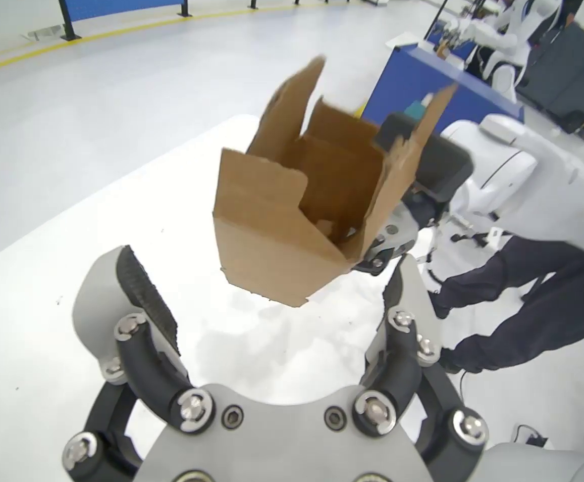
Question: Give me the depth of point (x=162, y=282). No need to be exact. Reply in plain English.
Answer: Maybe 0.4 metres.

Question: Compare point (x=55, y=48) with point (x=71, y=122): which one is closer to the camera? Reply in plain English.
Answer: Point (x=71, y=122) is closest.

Question: From point (x=71, y=122), how far is point (x=526, y=370)? No need to be exact. Reply in plain English.
Answer: Around 3.0 metres, point to point.

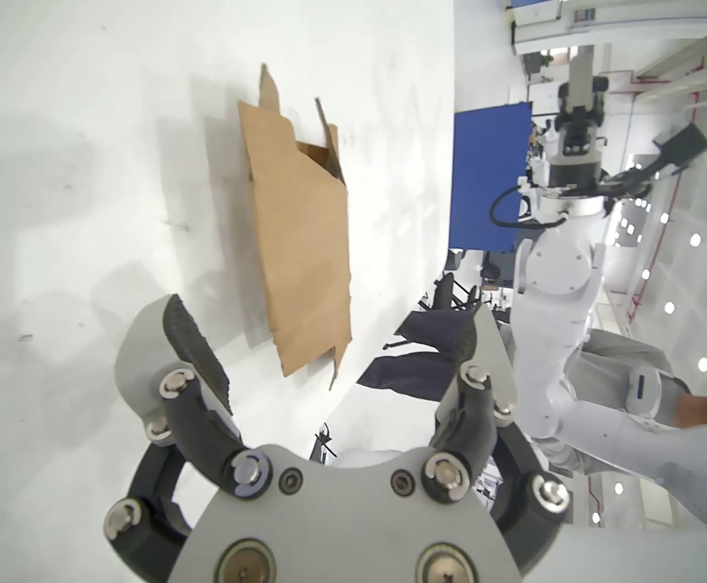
Question: Give me the depth of point (x=373, y=386). No need to be exact. Reply in plain English.
Answer: Maybe 1.1 metres.

Question: Compare the carton @ (x=300, y=232) with point (x=405, y=411): which one is closer to the camera? Reply in plain English.
Answer: The carton @ (x=300, y=232) is closest.

Question: From point (x=405, y=411), how far is the carton @ (x=300, y=232)? No need to be exact. Reply in plain English.
Answer: Around 3.2 metres, point to point.

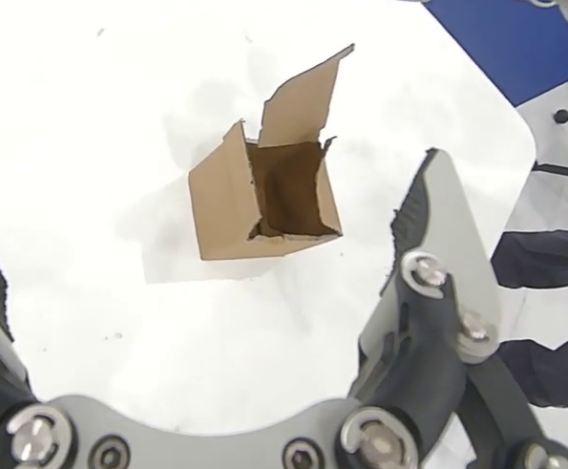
Question: Give me the depth of point (x=559, y=93). No need to be exact. Reply in plain English.
Answer: Maybe 2.1 metres.

Question: Compare point (x=206, y=32) with point (x=556, y=436): which one is closer to the camera? Reply in plain English.
Answer: Point (x=206, y=32) is closest.

Question: From point (x=206, y=32), how far is point (x=556, y=436)? No need to be exact. Reply in plain English.
Answer: Around 1.6 metres, point to point.

